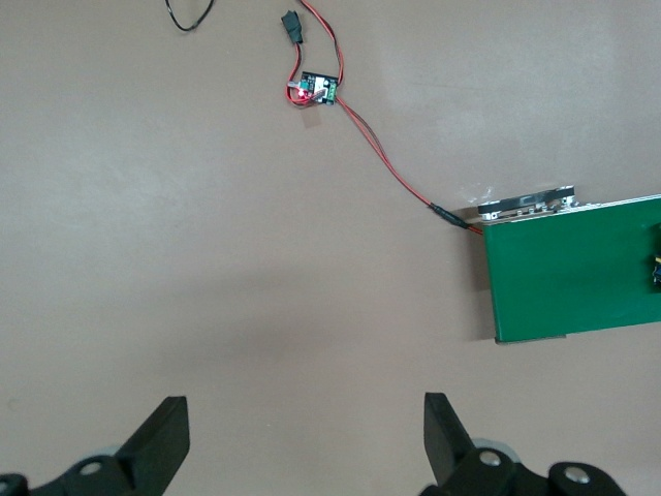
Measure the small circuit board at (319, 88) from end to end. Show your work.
Physical size ≈ 4.9 cm
Opposite edges: (298, 84), (335, 91)
Size in the image = sqrt((335 - 298)^2 + (91 - 84)^2) = 38 px
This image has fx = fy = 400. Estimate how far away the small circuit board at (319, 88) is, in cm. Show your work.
Distance from the camera = focal length * physical size / size in the image = 400 * 4.9 / 38 = 51.6 cm
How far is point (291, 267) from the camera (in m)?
0.579
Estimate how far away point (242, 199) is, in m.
0.570
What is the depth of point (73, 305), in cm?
62.5
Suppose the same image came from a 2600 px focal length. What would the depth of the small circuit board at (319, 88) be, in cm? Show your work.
Distance from the camera = focal length * physical size / size in the image = 2600 * 4.9 / 38 = 335.3 cm
